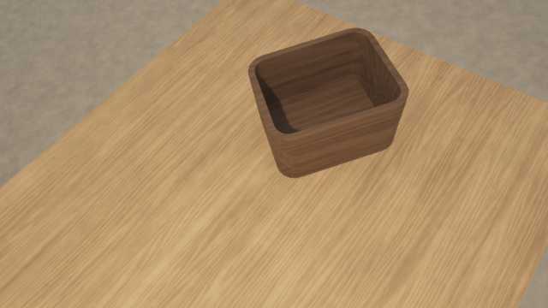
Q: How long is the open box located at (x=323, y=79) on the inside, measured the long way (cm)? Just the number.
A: 13.5
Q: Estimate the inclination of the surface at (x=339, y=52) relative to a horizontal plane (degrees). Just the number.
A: 90
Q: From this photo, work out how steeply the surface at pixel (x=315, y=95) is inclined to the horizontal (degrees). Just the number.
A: 0
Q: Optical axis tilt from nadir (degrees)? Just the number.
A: 30
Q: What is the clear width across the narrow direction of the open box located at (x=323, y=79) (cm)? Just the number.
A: 10.8
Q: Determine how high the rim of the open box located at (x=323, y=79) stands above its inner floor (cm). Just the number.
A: 7.9
